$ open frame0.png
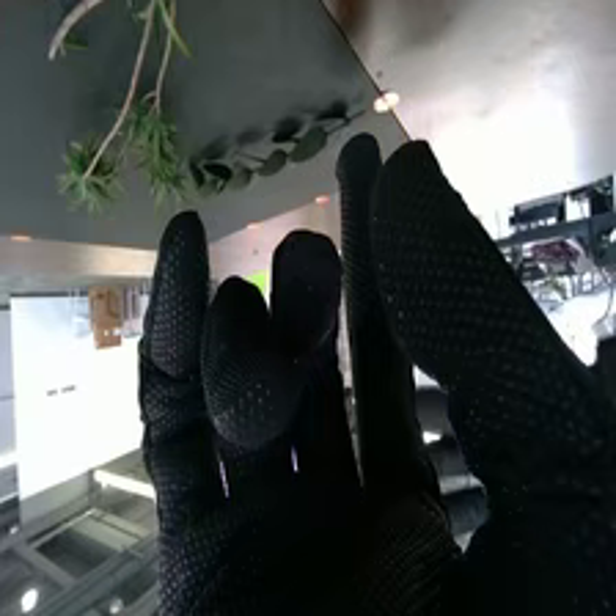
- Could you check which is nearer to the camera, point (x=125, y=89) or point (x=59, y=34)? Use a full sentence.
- Checking point (x=125, y=89) against point (x=59, y=34), the one with less depth is point (x=59, y=34).
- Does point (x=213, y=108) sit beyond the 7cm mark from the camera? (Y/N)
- Y
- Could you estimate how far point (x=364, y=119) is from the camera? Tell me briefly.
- Point (x=364, y=119) lies at roughly 18.7cm from the camera.
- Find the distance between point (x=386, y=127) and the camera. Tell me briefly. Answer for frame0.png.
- Judging by eye, point (x=386, y=127) is 20.1cm from the camera.
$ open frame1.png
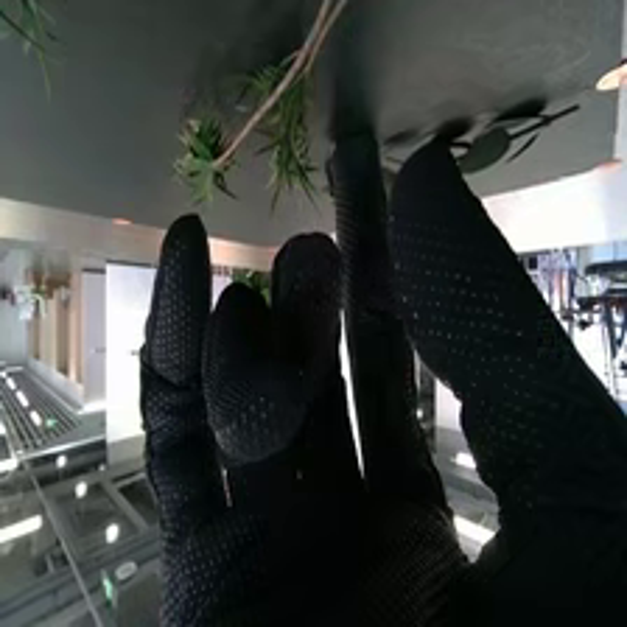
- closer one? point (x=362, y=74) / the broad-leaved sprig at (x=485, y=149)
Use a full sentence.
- For point (x=362, y=74) versus the broad-leaved sprig at (x=485, y=149), closer to the camera is point (x=362, y=74).
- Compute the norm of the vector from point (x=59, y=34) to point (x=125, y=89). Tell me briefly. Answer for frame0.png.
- Point (x=59, y=34) and point (x=125, y=89) are 2.9cm apart.
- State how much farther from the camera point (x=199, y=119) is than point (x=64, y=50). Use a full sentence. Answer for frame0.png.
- The additional distance from the camera to point (x=199, y=119), beyond point (x=64, y=50), is 4.6cm.
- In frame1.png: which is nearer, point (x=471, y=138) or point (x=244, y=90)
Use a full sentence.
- From the camera's viewpoint, the closer of point (x=471, y=138) and point (x=244, y=90) is point (x=244, y=90).
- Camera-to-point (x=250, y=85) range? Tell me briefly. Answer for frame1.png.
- Point (x=250, y=85) has a depth from the camera of 10.9cm.
